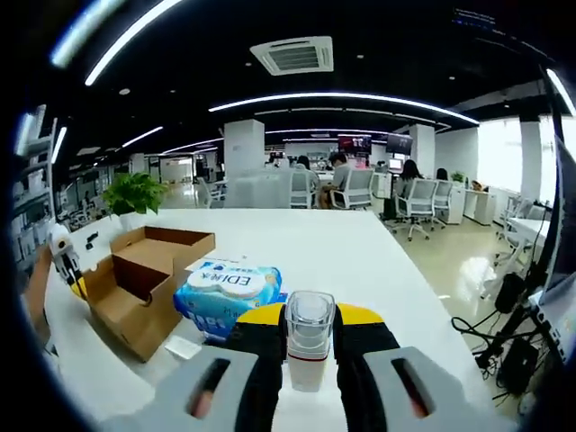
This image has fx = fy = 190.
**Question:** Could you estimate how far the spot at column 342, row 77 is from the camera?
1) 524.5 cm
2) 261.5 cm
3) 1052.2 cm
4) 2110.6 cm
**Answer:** 2)

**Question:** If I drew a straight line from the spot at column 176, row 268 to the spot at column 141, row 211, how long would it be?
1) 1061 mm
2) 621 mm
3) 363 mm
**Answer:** 2)

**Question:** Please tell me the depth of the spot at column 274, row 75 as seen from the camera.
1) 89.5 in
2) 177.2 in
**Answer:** 1)

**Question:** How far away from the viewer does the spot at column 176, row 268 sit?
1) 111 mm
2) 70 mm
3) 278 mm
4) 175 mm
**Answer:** 3)

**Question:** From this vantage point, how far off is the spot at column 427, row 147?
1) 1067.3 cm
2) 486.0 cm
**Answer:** 2)

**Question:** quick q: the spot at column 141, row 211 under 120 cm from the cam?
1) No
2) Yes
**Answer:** 2)

